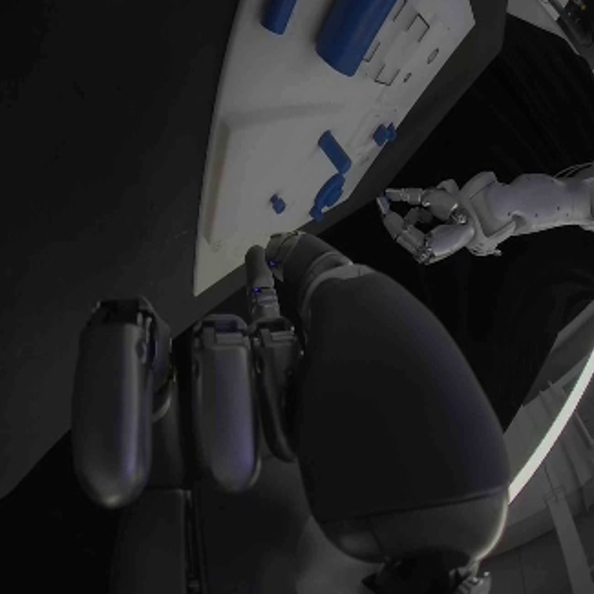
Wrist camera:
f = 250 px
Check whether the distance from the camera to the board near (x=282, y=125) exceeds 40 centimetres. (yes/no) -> no
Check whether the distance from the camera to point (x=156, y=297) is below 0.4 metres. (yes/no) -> yes
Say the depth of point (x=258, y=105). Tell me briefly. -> The camera sees point (x=258, y=105) at a depth of 14.9 centimetres.
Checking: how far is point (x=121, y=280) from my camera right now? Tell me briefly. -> From the lens, point (x=121, y=280) is about 17.2 centimetres away.
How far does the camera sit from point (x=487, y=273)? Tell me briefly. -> Seen from the camera, point (x=487, y=273) lies at a depth of 77.2 centimetres.
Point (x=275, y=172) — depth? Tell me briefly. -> In camera coordinates, point (x=275, y=172) has a depth of 21.2 centimetres.
